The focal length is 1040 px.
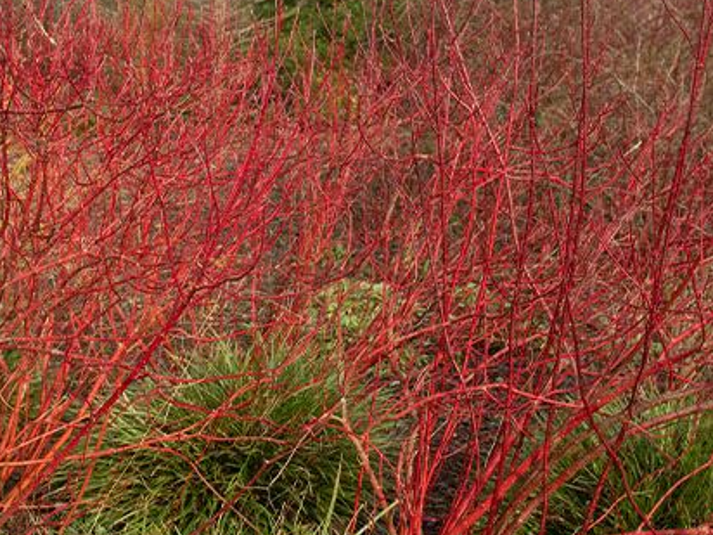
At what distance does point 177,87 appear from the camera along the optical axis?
3.09m

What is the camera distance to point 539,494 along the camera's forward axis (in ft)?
8.57

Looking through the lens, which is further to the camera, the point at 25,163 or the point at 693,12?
the point at 693,12

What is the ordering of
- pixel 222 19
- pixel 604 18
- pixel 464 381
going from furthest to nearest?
pixel 604 18 → pixel 222 19 → pixel 464 381

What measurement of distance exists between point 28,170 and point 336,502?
2492 millimetres

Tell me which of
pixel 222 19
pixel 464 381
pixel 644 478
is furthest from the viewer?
pixel 222 19

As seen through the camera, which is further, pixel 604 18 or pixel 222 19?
pixel 604 18

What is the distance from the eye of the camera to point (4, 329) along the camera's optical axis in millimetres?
2351

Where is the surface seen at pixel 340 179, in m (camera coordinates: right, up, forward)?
(-0.07, 0.33, 3.97)

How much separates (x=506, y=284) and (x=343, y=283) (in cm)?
104

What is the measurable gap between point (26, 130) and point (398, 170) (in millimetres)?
1113

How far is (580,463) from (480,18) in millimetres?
4582

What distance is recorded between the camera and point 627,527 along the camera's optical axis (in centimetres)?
322

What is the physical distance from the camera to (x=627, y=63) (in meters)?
6.48

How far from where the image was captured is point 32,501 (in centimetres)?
309

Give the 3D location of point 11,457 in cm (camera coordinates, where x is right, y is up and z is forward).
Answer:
(-101, -56, 296)

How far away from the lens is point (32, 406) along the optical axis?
10.7 ft

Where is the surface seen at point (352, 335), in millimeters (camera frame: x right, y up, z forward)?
(-27, -280, 4396)

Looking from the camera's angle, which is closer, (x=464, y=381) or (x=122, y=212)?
(x=464, y=381)

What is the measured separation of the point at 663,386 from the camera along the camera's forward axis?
14.3ft

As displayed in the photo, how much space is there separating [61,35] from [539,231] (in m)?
1.59

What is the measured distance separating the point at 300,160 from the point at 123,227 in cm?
82

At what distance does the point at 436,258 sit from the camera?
253 centimetres
